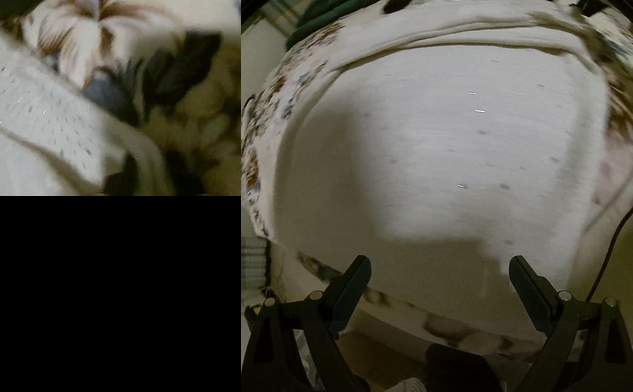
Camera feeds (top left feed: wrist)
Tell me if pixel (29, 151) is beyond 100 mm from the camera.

yep

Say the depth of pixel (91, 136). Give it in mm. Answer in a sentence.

The camera sees pixel (91, 136) at a depth of 111 mm.

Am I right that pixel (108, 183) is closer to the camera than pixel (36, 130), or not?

yep

